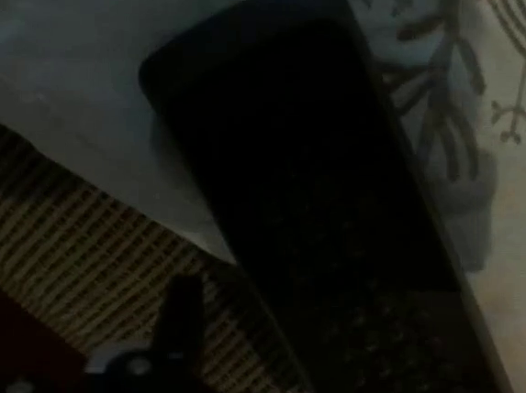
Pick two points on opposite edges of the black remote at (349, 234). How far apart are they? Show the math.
Actual span ≈ 4.9 cm
Endpoints: (251, 280), (427, 198)
Span in pixels = √((427 - 251)² + (280 - 198)²) = 194 px
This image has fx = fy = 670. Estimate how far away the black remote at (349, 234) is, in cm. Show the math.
Distance from the camera = focal length × actual span / span in pixels = 670 × 4.9 / 194 = 16.9 cm
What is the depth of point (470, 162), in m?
0.18
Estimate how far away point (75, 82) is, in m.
0.17
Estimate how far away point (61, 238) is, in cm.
25.4
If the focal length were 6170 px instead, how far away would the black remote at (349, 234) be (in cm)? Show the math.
Distance from the camera = focal length × actual span / span in pixels = 6170 × 4.9 / 194 = 155.8 cm
